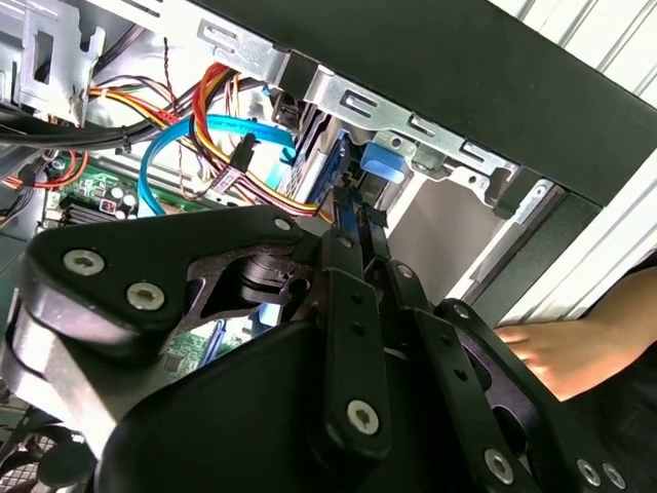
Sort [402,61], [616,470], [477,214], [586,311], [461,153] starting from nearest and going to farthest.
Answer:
1. [616,470]
2. [402,61]
3. [461,153]
4. [477,214]
5. [586,311]

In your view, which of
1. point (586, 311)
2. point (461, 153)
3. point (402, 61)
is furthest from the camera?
point (586, 311)

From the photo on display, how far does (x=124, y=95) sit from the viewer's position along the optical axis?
0.727 ft

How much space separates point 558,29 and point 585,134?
19.8cm

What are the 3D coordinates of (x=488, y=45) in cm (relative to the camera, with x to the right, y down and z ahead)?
(4.9, -6.0, 12.2)

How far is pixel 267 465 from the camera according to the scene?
2.29 inches

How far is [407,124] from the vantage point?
13.8 cm

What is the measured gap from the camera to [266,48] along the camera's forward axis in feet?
0.400

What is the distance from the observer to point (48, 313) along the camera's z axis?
0.064m

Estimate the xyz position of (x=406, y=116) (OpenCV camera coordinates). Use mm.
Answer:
(26, -43, 136)

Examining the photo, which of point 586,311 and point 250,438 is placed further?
point 586,311

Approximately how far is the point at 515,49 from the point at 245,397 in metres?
0.125

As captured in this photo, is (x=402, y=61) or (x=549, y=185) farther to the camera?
(x=549, y=185)

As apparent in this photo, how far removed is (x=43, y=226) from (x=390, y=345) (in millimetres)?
311

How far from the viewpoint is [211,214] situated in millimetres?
96

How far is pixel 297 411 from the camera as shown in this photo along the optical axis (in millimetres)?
68

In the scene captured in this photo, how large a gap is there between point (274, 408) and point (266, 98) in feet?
0.841

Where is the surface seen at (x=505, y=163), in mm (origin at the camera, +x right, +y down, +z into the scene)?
(65, -29, 148)

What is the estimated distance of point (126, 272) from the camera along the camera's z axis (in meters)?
0.070

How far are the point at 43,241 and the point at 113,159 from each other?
268mm

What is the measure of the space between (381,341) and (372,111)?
83 mm

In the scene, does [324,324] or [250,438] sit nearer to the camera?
[250,438]

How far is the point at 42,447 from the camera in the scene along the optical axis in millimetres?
350
